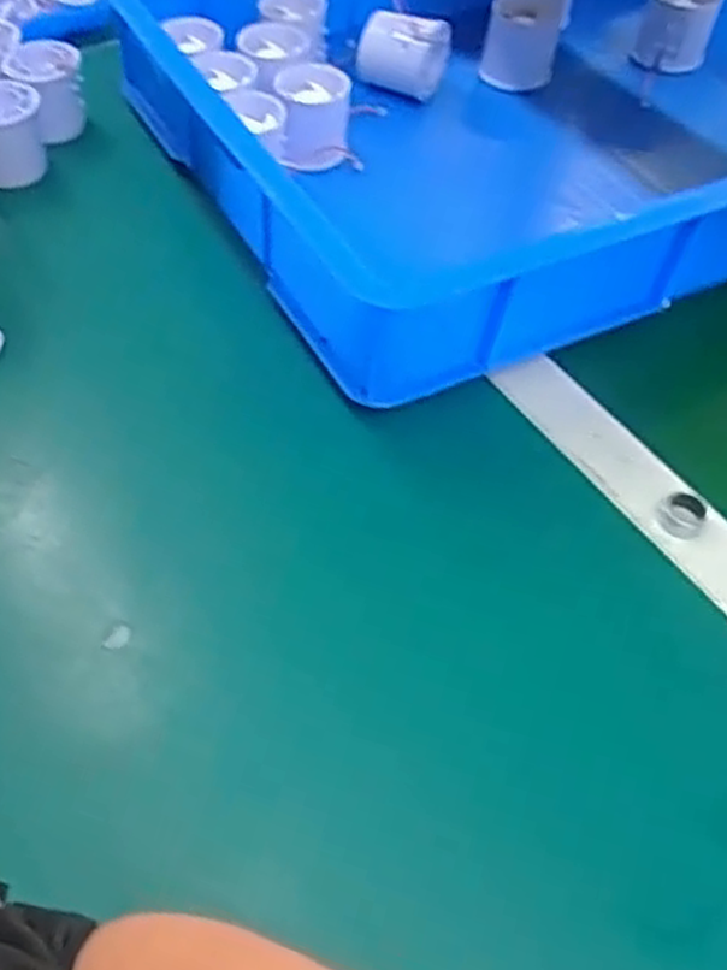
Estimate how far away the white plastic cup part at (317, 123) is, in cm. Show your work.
Edge pixels: (312, 61), (312, 172)
Physical span ≈ 7.6 cm
Span in the image = 172 - 61 = 111 px
Focal length ≈ 940 px
Depth = focal length * physical span / span in the image = 940 * 7.6 / 111 = 64.4 cm
